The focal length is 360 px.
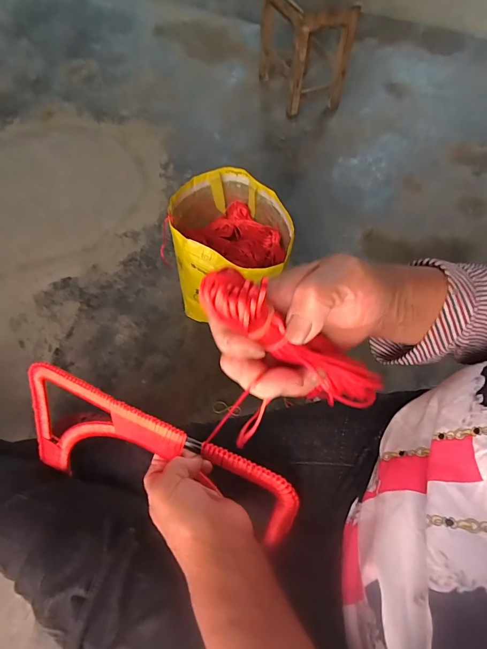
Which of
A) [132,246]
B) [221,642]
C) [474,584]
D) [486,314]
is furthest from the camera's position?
[132,246]

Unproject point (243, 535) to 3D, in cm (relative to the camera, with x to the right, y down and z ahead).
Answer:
(0.0, 17.1, 29.1)

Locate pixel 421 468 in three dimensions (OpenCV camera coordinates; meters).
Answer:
(0.134, 0.109, 0.272)

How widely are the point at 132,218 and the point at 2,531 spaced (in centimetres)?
78.6

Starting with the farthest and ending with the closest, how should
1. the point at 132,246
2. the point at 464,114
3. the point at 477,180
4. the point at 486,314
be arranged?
the point at 464,114 > the point at 477,180 > the point at 132,246 > the point at 486,314

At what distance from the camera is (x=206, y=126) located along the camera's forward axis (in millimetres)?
1216

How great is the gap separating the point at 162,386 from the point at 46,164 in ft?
2.667

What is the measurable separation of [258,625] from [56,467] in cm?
34.8

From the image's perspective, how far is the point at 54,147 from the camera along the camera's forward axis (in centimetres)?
112.7

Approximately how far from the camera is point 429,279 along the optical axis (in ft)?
0.927

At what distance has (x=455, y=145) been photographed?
3.813 ft

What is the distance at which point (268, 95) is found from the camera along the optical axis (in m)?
1.373

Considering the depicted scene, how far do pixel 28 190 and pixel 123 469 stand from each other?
950 mm

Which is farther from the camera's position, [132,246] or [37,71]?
[37,71]

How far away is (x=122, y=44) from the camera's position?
1469mm

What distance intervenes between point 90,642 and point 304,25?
1360 mm

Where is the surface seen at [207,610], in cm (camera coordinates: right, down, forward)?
(-2.5, 20.0, 25.1)

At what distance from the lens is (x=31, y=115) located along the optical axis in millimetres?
1203

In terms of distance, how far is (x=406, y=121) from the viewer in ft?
4.005

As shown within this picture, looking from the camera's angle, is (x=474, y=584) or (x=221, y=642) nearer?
(x=474, y=584)

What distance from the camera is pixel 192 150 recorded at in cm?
117.4

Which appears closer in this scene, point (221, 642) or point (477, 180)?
point (221, 642)

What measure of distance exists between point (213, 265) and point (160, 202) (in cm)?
47.2
